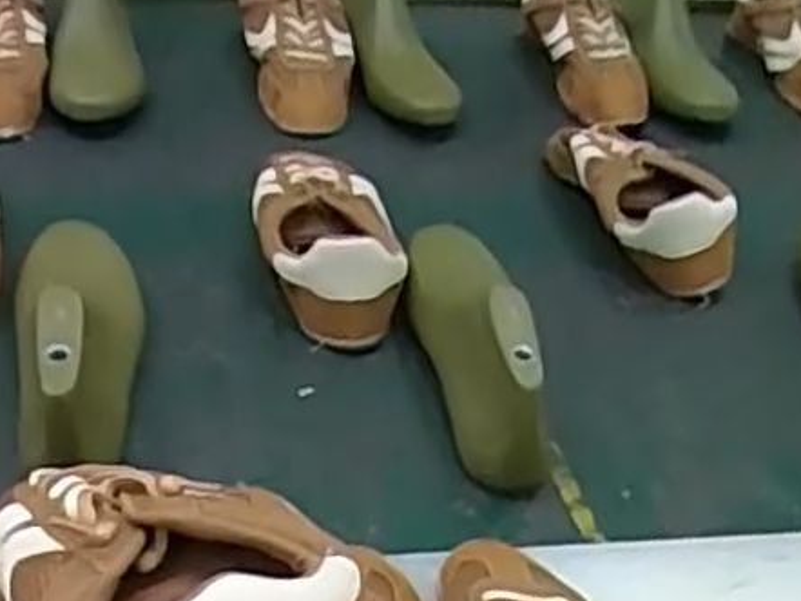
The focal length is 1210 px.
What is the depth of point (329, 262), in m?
0.884
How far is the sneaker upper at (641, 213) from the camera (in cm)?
101.7
